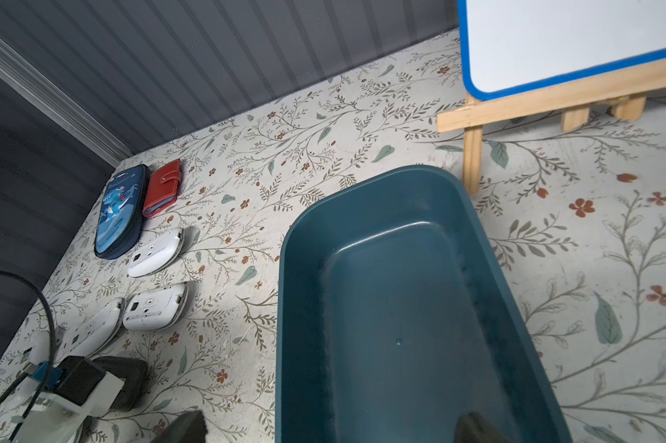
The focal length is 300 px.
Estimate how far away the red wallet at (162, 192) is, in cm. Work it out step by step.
Physical size ≈ 10.8 cm
Edge pixels: (157, 214), (170, 162)
Size in pixels = √((170 - 157)² + (214 - 162)²) = 54 px
Depth = focal length × physical size / size in pixels = 300 × 10.8 / 54 = 60.0 cm
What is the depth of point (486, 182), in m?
0.29
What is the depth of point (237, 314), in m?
0.36
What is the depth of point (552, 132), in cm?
28.9
